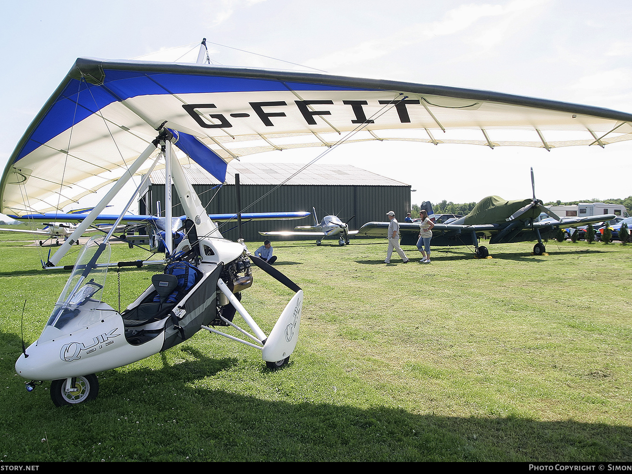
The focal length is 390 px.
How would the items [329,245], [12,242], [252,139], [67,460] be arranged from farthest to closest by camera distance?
[12,242] → [329,245] → [252,139] → [67,460]

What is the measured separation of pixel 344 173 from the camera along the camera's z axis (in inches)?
1513

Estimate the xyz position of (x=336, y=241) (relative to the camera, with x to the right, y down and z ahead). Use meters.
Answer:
(1.48, 0.31, 27.59)

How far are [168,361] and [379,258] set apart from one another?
11.9 meters

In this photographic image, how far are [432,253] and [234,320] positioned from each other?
13.0 meters

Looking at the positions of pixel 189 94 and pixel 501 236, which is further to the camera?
pixel 501 236

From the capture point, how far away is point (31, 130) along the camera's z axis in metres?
5.28

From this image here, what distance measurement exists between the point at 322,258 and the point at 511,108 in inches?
497

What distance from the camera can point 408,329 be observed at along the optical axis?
595cm

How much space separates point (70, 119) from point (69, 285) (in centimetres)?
275

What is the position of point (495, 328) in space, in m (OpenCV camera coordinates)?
(2.71, 1.38, 5.84)

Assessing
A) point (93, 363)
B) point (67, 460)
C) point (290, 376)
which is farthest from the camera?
point (290, 376)

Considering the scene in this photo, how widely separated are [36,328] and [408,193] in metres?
33.0

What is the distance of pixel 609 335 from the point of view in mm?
5275

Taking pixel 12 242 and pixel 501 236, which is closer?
pixel 501 236

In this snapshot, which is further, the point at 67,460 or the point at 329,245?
the point at 329,245

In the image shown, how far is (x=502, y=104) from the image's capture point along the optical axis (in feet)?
13.2

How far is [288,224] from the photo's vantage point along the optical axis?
31430 mm

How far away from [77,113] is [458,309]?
6.73m

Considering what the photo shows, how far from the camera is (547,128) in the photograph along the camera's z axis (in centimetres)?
487

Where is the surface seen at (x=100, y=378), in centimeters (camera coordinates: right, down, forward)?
(-240, 157, 437)

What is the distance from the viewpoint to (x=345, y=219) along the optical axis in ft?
109

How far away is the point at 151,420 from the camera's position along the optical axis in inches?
135
